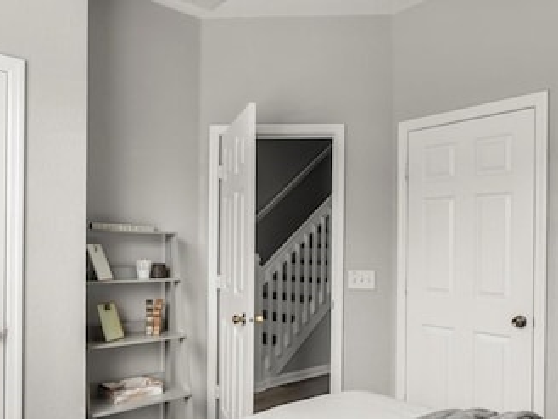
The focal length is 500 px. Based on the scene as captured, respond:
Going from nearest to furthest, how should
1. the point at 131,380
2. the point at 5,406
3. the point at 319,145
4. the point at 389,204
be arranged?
the point at 5,406 → the point at 131,380 → the point at 389,204 → the point at 319,145

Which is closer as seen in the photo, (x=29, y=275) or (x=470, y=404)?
(x=29, y=275)

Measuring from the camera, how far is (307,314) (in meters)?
4.66

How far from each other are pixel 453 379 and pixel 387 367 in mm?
443

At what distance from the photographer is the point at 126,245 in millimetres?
2948

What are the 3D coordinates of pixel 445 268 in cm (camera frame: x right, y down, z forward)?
(99, 36, 297)

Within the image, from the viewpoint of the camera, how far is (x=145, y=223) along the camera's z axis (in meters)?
3.04

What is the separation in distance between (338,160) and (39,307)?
1973mm

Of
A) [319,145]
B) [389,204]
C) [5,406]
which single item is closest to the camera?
[5,406]

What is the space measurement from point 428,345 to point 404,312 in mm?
244

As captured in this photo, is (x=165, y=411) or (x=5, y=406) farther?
(x=165, y=411)

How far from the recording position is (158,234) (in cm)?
302

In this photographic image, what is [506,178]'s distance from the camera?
2.76 metres

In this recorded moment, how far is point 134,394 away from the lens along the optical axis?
270 cm

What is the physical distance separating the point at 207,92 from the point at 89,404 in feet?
6.65

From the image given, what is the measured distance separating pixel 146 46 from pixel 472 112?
6.47 feet

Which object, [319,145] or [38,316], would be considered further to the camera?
[319,145]

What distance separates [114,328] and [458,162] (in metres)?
2.18

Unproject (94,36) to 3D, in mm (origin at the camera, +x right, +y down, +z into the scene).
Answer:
(-1056, -976, 2941)

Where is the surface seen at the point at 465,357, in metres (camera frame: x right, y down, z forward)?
(1.08, 0.86, 2.85)

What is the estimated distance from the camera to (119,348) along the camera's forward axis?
284 cm

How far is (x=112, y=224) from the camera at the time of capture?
9.11ft

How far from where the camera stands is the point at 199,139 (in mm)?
3313
